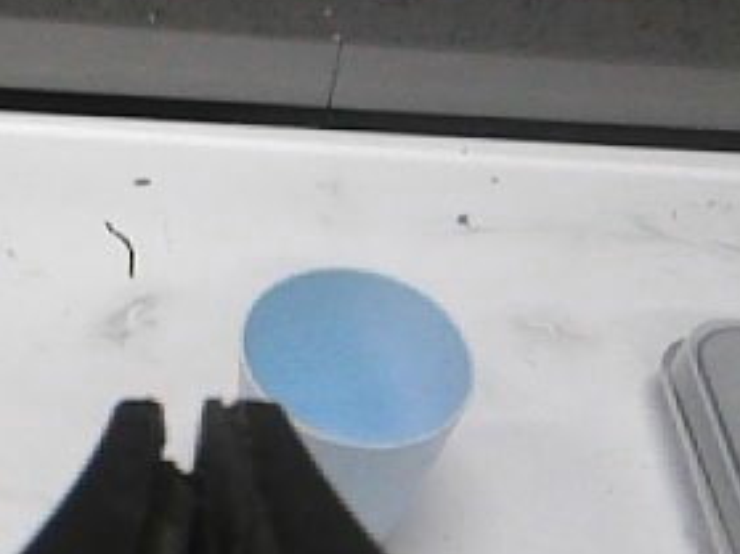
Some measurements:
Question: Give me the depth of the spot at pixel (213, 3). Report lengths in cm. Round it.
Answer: 57

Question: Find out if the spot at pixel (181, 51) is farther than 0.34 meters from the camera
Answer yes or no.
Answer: Yes.

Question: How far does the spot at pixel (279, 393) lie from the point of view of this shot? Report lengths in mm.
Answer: 470

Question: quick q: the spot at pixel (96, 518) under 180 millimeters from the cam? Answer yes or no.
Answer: Yes.

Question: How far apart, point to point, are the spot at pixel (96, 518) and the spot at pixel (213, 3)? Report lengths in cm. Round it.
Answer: 50

